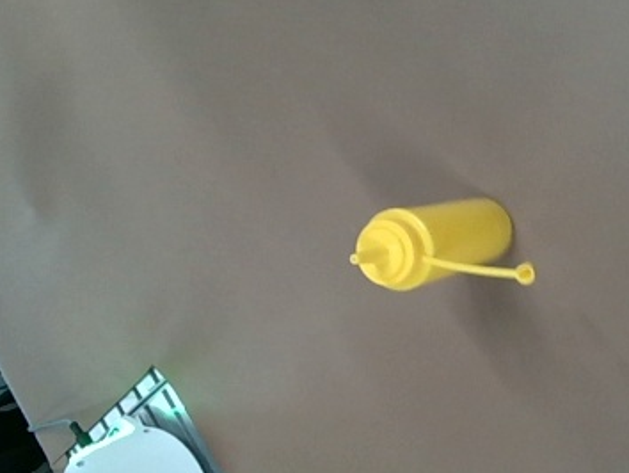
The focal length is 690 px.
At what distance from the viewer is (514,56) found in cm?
48.4

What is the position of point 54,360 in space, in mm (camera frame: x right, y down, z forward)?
(-313, 150, 842)

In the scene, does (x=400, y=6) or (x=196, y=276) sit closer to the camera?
(x=400, y=6)

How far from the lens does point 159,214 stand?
708mm

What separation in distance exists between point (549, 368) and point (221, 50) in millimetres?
396

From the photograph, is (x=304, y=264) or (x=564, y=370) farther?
(x=304, y=264)

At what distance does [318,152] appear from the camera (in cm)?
58.8

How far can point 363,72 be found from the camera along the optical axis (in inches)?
21.84

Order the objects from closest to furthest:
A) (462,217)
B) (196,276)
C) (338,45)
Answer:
(462,217), (338,45), (196,276)

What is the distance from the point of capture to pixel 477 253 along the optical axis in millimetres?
440

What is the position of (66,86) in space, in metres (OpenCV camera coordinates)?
(-0.264, -0.160, 0.766)

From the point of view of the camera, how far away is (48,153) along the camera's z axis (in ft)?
2.614

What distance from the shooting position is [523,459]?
1.671 feet

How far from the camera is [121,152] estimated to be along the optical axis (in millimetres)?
728

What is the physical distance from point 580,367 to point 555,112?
181 mm

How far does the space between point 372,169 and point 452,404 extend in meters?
0.200

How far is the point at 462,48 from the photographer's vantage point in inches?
19.88

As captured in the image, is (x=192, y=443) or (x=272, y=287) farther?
(x=192, y=443)

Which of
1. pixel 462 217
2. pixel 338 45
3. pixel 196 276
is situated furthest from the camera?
pixel 196 276

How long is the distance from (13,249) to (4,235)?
22mm

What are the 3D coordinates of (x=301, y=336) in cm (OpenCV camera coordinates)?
(-1.1, 9.1, 62.2)

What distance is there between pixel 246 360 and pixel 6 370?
0.415 meters

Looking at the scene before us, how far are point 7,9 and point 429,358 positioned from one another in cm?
61.7
